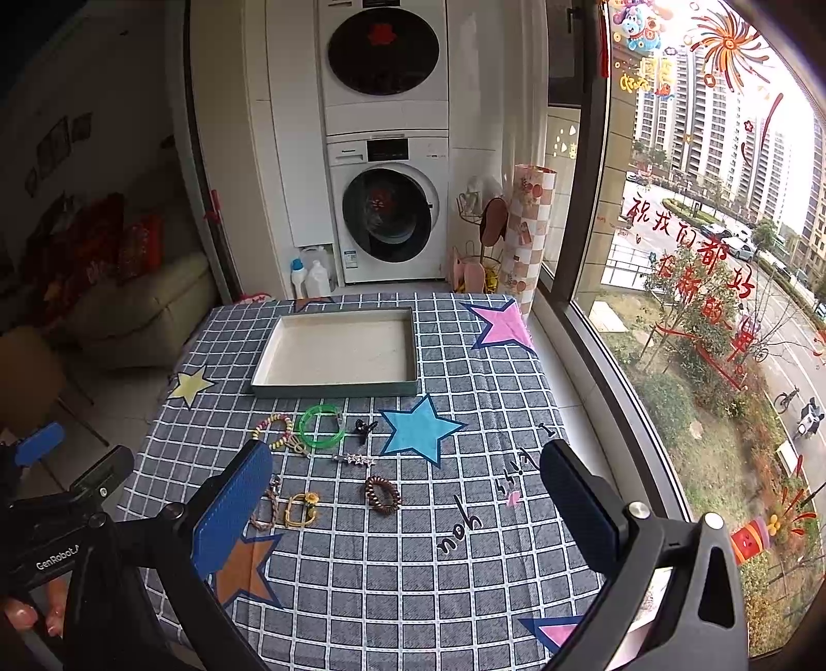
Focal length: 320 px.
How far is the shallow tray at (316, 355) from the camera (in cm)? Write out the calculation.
Actual size ~ 30.6 cm
Edge pixels: (261, 356), (416, 351)
Size in the image = sqrt((416 - 261)**2 + (356 - 351)**2) = 155 px
Depth = focal length * actual size / size in the image = 320 * 30.6 / 155 = 63.2 cm
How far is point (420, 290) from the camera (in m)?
1.789
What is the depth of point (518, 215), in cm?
111.3
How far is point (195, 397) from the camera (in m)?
0.533
